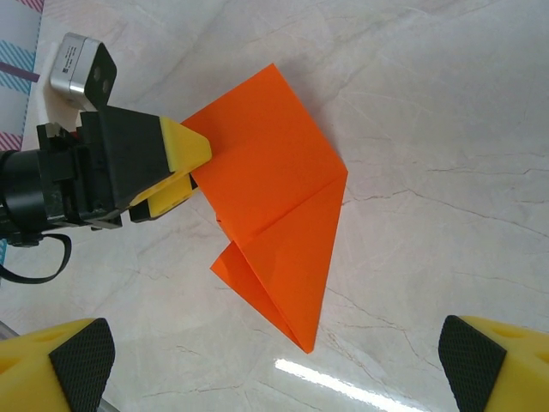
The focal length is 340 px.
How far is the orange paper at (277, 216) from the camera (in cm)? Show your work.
True size ≈ 15.5 cm
Endpoints: (205, 107), (324, 287)
Apparent size = sqrt((324 - 205)^2 + (287 - 107)^2) = 216 px
Distance = focal length * true size / apparent size = 340 * 15.5 / 216 = 24.4 cm
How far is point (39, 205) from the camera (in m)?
0.206
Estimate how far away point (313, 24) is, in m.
0.269
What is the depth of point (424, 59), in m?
0.215
